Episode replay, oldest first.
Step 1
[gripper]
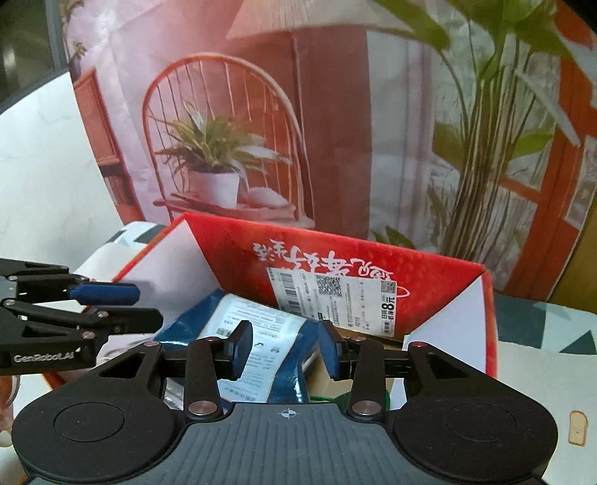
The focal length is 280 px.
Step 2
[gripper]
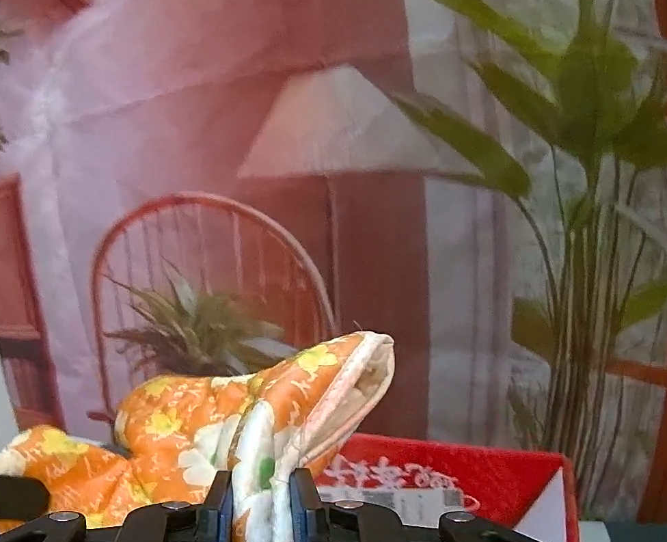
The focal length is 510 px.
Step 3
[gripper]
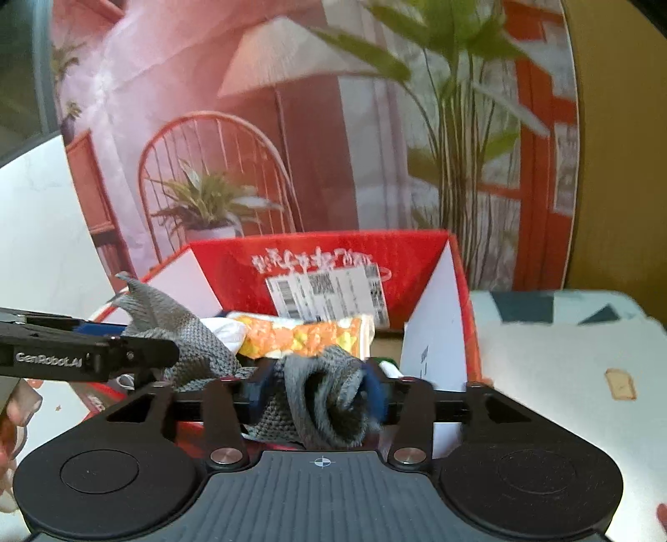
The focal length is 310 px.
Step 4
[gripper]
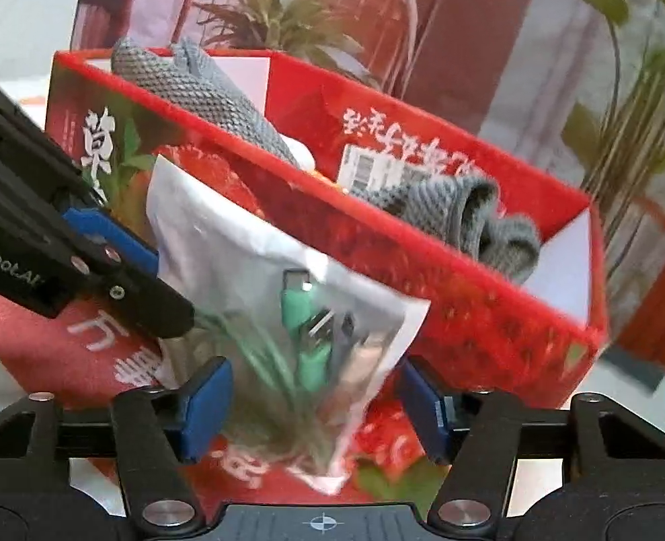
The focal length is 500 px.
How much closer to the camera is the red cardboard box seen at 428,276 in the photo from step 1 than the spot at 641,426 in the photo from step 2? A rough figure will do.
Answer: 29cm
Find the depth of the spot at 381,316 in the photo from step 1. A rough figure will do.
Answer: 27cm
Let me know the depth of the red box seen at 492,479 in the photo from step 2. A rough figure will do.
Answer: 34cm
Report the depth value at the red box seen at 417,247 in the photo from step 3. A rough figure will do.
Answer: 30cm
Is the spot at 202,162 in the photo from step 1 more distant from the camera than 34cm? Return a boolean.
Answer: true
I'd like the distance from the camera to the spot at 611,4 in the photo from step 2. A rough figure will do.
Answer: 45cm
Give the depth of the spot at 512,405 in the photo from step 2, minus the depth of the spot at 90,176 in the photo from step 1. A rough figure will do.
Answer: -35cm
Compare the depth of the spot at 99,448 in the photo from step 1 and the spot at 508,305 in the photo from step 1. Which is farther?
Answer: the spot at 508,305 in the photo from step 1
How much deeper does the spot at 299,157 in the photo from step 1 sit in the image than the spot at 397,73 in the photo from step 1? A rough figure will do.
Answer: 17cm
